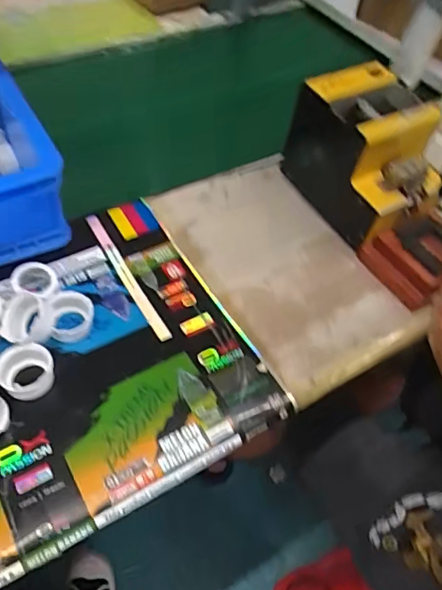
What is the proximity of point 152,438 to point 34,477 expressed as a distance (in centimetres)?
11.1

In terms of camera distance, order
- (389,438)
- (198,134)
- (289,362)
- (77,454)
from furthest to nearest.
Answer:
(198,134) → (389,438) → (289,362) → (77,454)

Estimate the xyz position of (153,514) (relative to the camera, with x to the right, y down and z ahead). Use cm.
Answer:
(-15.5, 50.2, 111.9)

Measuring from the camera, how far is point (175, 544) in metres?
1.095

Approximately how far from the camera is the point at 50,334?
51.3 centimetres

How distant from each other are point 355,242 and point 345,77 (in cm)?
20.3

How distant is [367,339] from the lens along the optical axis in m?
0.580

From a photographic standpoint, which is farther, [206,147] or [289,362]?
[206,147]

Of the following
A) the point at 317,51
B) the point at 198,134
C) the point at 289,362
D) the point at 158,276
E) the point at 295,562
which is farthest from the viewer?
the point at 198,134

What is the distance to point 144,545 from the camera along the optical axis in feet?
3.578

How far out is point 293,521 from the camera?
3.676 ft

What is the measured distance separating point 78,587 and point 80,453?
66.1cm

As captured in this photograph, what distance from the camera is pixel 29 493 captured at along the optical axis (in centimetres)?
42.6

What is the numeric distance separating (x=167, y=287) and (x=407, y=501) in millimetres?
374

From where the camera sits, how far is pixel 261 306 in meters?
0.561

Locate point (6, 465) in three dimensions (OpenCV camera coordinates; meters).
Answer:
(-0.196, 0.156, 0.441)

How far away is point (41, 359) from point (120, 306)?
0.107m

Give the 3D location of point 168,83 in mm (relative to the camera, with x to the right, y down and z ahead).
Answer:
(-119, -472, 1100)

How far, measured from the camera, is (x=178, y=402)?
1.595 feet

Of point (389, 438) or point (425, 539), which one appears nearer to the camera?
point (425, 539)

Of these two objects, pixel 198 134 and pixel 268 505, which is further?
pixel 198 134

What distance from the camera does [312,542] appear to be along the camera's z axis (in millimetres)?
1082

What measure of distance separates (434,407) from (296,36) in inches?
33.91
